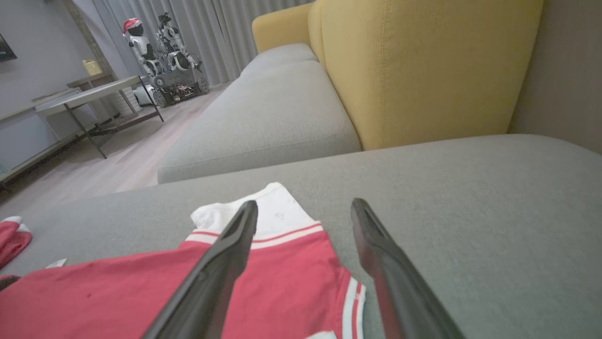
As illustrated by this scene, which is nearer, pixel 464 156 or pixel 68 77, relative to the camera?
pixel 464 156

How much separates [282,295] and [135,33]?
4.037m

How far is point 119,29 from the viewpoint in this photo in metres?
3.050

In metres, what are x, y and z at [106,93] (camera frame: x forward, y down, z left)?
(1.716, -0.726, 1.488)

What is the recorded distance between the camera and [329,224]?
10.22 inches

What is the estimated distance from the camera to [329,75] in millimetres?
1110

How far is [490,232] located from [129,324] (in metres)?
0.354

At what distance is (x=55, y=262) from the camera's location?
0.309 metres

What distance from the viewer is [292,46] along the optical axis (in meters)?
2.287

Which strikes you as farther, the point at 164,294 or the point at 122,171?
the point at 122,171

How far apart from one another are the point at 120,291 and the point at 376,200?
30.2cm

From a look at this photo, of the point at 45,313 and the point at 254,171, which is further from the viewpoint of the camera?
the point at 254,171

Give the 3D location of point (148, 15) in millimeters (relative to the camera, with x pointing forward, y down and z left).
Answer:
(2987, -2311, 2042)

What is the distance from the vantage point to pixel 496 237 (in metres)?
0.212

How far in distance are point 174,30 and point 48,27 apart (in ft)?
4.086

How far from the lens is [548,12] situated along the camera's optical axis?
1.184 feet

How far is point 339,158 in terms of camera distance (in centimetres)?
39.0

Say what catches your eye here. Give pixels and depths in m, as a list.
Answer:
- low table (84, 99): 1.645 m
- yellow backrest (423, 66): 0.413 m
